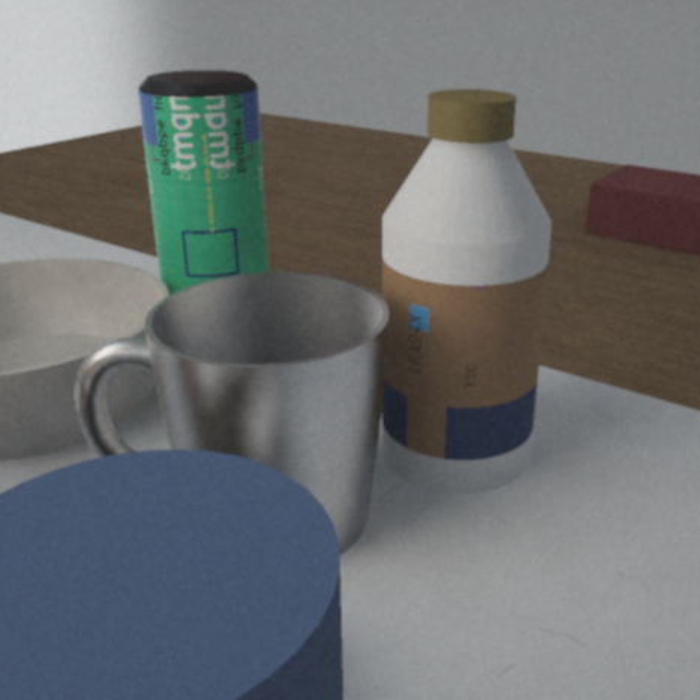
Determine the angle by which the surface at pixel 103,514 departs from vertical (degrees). 90°.
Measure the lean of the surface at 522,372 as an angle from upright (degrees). 0°.
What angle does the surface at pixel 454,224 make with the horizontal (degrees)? 58°.
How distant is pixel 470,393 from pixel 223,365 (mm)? 99 millimetres.
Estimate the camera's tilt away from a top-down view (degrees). 64°.
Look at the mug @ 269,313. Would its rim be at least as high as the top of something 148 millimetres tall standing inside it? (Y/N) N.
